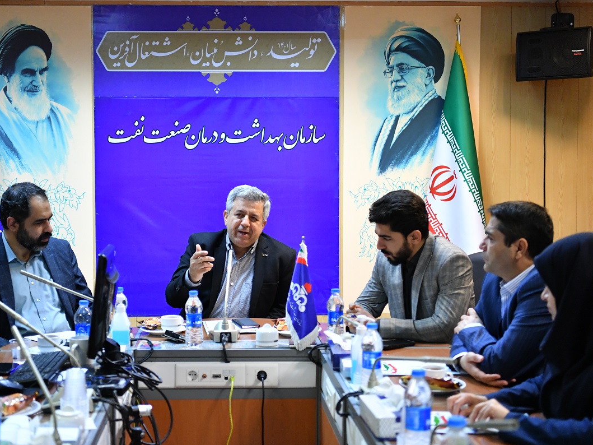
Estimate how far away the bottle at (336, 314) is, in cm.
345.2
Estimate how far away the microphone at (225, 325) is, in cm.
345.1
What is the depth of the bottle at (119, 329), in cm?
322.0
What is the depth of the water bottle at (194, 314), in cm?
333.0
